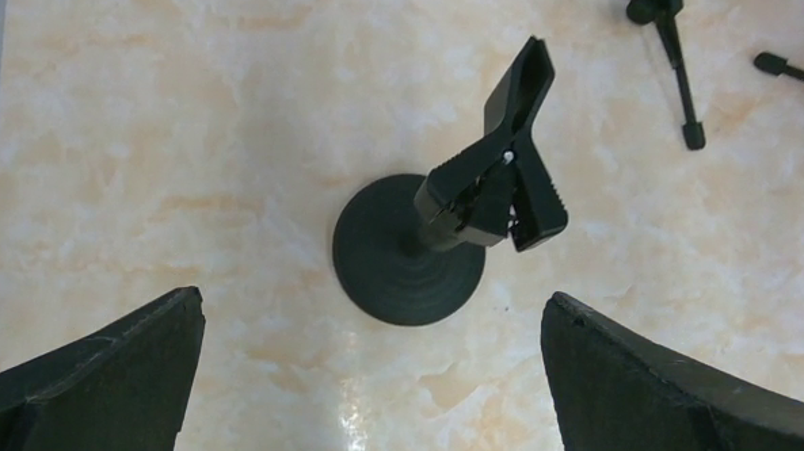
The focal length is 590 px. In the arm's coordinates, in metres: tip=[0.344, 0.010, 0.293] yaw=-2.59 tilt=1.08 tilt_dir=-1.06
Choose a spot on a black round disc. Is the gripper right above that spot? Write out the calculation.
Black round disc: pixel (406, 289)
Going straight down, the gripper lands at: (339, 340)
Error right in the picture ≈ 0.046 m
Error up in the picture ≈ 0.034 m
Picture right, in the arm's axes = (cos(yaw), sin(yaw)) = (cos(-2.59), sin(-2.59)) = (-0.852, -0.524)
Picture up, in the arm's axes = (-sin(yaw), cos(yaw)) = (0.524, -0.852)
Move = error right × picture right + error up × picture up = 0.046 × (-0.852, -0.524) + 0.034 × (0.524, -0.852) = (-0.021, -0.053) m
Goal = tip + move = (0.344, 0.010) + (-0.021, -0.053) = (0.323, -0.043) m
Distance to move = √((-0.021)² + (-0.053)²) = 0.057 m
Lined up (within 0.02 m)? 0.057 ≥ 0.02, so no
